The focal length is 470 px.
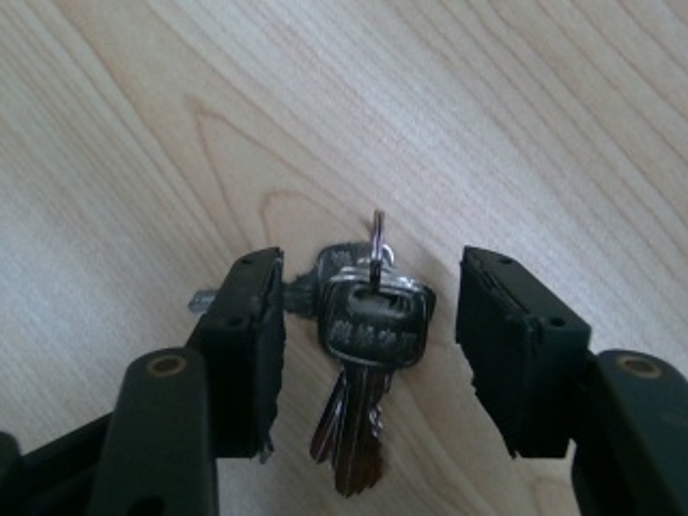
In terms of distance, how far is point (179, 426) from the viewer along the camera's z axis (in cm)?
5.7

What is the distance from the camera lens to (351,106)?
12.1 cm

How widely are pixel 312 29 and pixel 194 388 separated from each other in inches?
3.82

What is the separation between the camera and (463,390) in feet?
0.394

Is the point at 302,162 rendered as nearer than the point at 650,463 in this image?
No

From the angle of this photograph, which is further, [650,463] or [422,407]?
[422,407]

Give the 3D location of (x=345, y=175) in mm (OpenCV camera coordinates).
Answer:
(0, -21, 120)

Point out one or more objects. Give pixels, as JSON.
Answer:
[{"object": "ring", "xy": [377, 252]}]

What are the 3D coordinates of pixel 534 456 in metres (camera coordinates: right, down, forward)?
(0.031, 0.032, 0.076)

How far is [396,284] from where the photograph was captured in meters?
0.111

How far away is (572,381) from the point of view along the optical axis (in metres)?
0.072

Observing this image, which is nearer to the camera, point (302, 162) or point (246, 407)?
point (246, 407)

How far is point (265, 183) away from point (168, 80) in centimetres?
3.7

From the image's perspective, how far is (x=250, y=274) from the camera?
86mm

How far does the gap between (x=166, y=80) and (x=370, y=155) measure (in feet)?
0.186

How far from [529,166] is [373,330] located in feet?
0.193

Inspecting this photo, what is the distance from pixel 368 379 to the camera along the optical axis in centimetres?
11.3

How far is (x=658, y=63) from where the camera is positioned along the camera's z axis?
0.402ft
